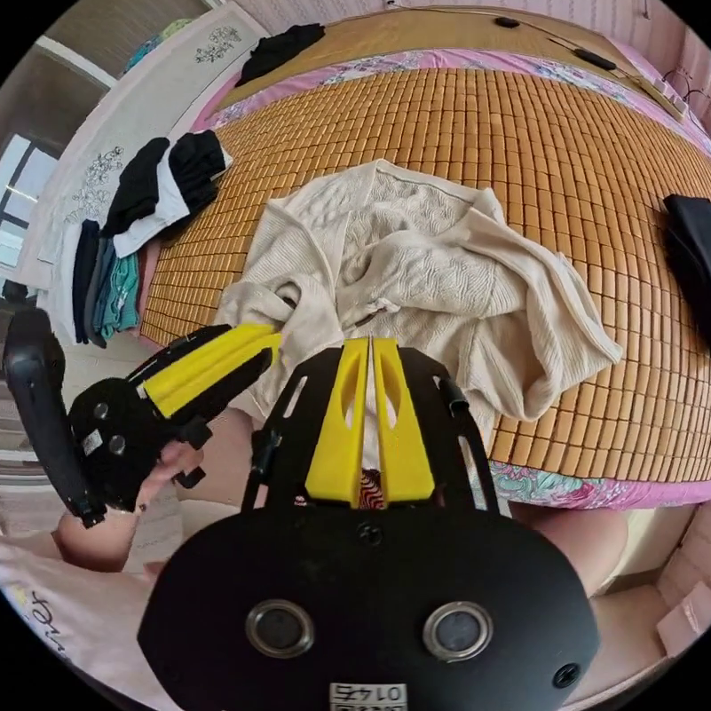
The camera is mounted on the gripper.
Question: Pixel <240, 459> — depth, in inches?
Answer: Approximately 16.3 in.

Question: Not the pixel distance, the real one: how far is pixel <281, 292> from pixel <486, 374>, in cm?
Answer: Approximately 26.8 cm.

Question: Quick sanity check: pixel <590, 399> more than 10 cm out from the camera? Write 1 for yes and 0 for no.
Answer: 1

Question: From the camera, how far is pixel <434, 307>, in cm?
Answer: Approximately 24.8 cm.

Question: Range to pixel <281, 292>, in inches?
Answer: Approximately 12.4 in.

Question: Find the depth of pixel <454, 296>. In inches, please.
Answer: Approximately 8.9 in.

